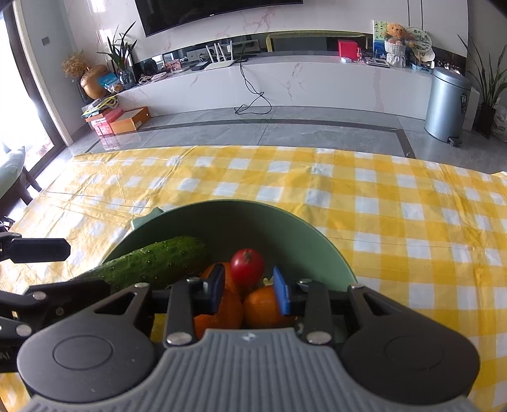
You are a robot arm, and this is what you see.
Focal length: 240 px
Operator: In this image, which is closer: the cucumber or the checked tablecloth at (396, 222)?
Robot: The cucumber
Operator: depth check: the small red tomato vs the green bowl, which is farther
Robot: The green bowl
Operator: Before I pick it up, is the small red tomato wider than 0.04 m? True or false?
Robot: False
